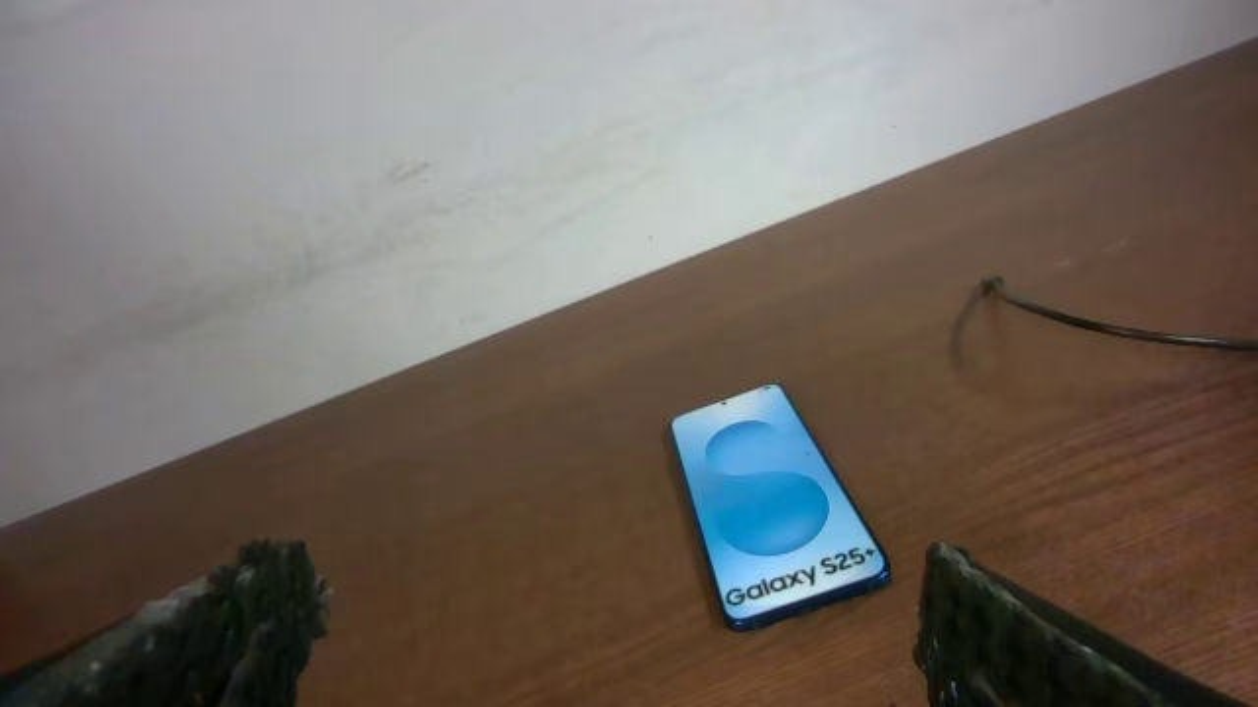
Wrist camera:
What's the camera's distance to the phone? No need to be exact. It's roughly 290 millimeters from the lens.
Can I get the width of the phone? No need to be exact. That'd be about 74 millimeters.
